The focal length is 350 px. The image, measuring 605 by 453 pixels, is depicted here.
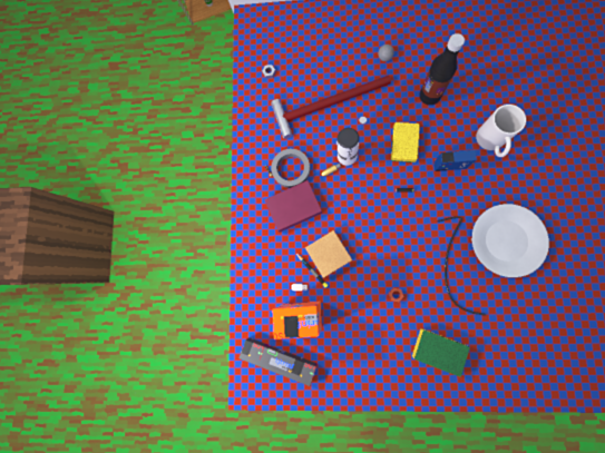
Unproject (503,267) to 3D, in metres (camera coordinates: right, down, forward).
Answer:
(0.502, 0.103, 0.873)

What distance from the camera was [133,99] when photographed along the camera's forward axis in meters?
2.04

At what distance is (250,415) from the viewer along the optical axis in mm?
1723

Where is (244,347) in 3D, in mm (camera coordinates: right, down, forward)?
(-144, 302, 888)

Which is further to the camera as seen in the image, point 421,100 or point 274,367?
point 421,100

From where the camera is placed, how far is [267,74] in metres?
1.01

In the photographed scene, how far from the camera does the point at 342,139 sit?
840 mm

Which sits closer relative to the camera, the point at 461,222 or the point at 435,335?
the point at 435,335

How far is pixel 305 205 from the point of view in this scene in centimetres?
93.1

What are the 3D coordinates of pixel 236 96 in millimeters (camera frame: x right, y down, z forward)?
(-191, -380, 1033)

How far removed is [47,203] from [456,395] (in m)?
1.67

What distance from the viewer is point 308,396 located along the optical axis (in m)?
0.89

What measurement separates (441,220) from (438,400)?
0.44 metres

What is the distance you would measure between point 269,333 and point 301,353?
9.8 cm

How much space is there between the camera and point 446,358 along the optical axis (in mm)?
840

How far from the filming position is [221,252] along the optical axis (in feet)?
6.09

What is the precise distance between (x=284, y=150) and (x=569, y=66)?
0.81 meters

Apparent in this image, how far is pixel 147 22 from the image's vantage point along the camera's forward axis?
2108 millimetres

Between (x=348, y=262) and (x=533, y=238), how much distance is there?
470mm

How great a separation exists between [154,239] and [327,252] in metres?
1.31
